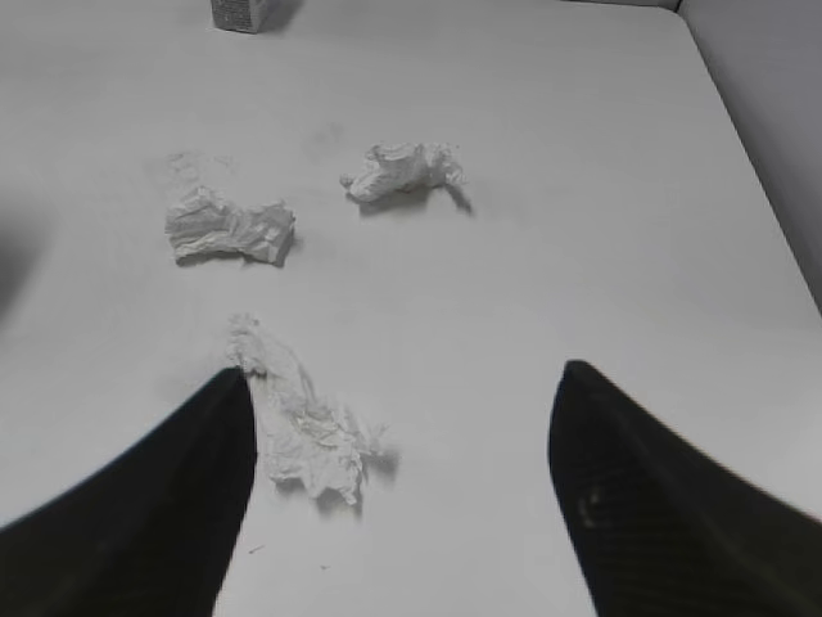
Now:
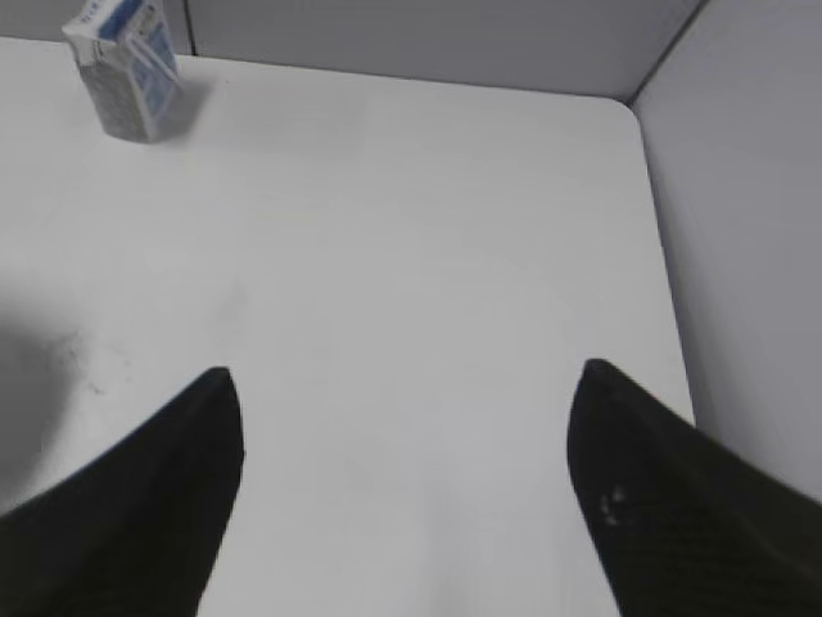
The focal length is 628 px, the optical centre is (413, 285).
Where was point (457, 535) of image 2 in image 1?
[549, 301]
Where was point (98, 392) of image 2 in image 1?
[207, 188]
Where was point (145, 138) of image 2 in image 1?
[250, 28]
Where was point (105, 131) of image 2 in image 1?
[217, 24]
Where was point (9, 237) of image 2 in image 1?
[134, 88]
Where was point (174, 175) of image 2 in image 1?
[273, 53]
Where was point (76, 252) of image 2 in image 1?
[190, 99]
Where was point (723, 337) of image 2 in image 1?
[805, 161]
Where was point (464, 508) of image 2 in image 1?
[554, 283]
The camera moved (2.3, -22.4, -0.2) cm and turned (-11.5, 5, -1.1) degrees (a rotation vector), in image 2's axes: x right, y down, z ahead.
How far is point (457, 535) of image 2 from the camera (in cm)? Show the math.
In image 1: (549, 301)
Lens distortion: small
With the camera's turn undone = (549, 301) rotated by (11.5, -5, 1.1) degrees = (495, 177)
Disparity in y = 177 - 535 = -358 px
Pixels from centre = 177 - 285 = -108 px
Depth = (focal length * move down - pixels from centre * move ahead) / disparity = (628 * (-22.4) - (-108) * (-0.2)) / (-358) = (-14067.2 - 21.6) / (-358) = -14088.8 / (-358) = 39.4 cm
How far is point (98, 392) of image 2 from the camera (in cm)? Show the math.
In image 1: (207, 188)
Lens distortion: small
With the camera's turn undone = (207, 188) rotated by (11.5, -5, 1.1) degrees = (134, 42)
Disparity in y = 42 - 392 = -350 px
Pixels from centre = 42 - 285 = -243 px
Depth = (focal length * move down - pixels from centre * move ahead) / disparity = (628 * (-22.4) - (-243) * (-0.2)) / (-350) = (-14067.2 - 48.6) / (-350) = -14115.8 / (-350) = 40.3 cm
